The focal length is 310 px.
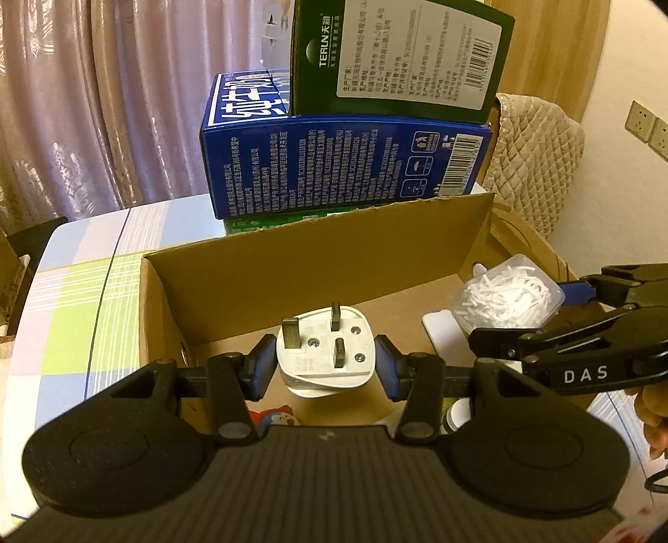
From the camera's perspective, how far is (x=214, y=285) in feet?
0.770

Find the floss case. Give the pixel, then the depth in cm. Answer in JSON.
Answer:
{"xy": [509, 296], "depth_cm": 18.1}

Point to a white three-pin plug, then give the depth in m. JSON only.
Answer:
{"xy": [323, 355], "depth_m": 0.143}

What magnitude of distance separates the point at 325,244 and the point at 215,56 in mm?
1077

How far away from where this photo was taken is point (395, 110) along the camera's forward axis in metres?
0.241

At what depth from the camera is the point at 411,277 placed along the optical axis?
339 millimetres

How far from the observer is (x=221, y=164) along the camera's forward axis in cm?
23.0

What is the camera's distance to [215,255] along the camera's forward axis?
21.3cm

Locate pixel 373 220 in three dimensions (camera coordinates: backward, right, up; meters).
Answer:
(-0.250, 0.038, 0.036)

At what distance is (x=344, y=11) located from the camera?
166 millimetres

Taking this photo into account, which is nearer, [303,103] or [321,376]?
[321,376]

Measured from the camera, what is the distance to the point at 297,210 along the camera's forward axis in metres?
0.287

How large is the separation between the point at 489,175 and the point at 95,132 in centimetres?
135.0

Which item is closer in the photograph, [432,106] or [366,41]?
[366,41]

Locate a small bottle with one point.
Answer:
[457, 413]

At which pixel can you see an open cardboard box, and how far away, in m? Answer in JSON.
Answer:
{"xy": [313, 259], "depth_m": 0.257}

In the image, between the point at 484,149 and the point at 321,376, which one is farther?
the point at 484,149

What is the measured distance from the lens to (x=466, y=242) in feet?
1.091

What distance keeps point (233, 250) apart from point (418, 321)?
0.700ft

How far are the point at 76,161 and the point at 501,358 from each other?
4.901 feet

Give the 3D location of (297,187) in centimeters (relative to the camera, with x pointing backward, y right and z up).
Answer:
(-26.8, -2.6, 6.8)

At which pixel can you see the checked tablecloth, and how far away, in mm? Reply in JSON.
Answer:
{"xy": [84, 292], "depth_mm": 309}
